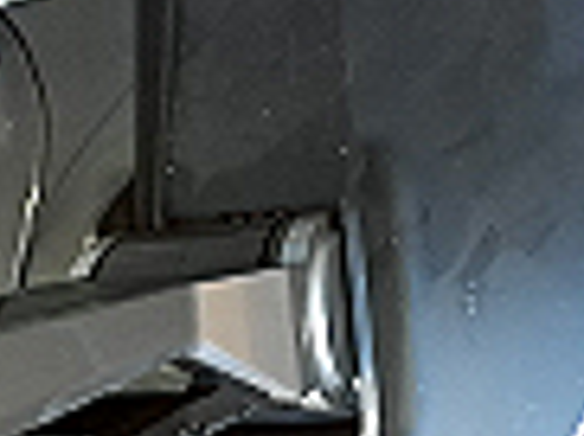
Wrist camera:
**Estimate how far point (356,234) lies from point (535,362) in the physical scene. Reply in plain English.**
Best guess: 14.9 cm.

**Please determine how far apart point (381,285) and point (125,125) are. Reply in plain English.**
About 26.7 cm apart.

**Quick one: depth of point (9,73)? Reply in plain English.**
Point (9,73) sits about 56.0 cm away.

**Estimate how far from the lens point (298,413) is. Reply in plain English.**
45.4 cm.

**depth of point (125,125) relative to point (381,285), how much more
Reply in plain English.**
10.4 cm.

